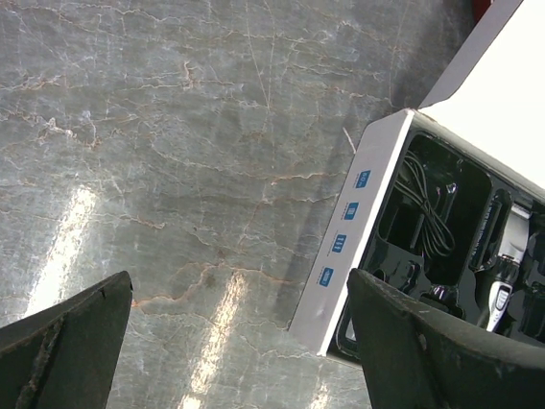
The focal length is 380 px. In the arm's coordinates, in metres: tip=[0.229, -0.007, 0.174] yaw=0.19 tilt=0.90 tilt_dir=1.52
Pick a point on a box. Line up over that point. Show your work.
Box: pixel (484, 105)
Where the gripper would land: (183, 252)
Gap right in the image: about 0.215 m
Gap up in the image: about 0.111 m
Image right, in the arm's axes = (cos(yaw), sin(yaw)) = (cos(0.19), sin(0.19)) = (0.982, 0.189)
Image up, in the arm's axes = (-sin(yaw), cos(yaw)) = (-0.189, 0.982)
Move = gap right * image right + gap up * image up = 0.215 * (0.982, 0.189) + 0.111 * (-0.189, 0.982) = (0.190, 0.150) m
New position = tip + move = (0.229, -0.007) + (0.190, 0.150) = (0.419, 0.143) m
Length of the move = sqrt(0.190^2 + 0.150^2) = 0.242 m
Lined up before moving (within 0.02 m)? 0.242 >= 0.02, so no
